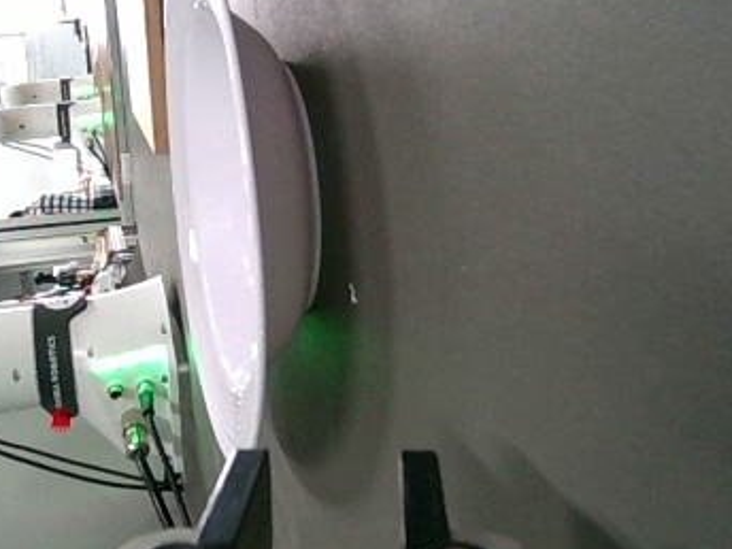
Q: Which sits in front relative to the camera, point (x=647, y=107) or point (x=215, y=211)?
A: point (x=647, y=107)
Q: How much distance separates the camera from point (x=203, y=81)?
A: 37.2 cm
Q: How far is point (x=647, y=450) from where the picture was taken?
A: 13.2 cm
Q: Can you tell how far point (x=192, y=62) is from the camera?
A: 37.3 cm
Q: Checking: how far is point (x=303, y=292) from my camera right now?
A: 28.7 cm
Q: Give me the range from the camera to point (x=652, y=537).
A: 13.4 cm
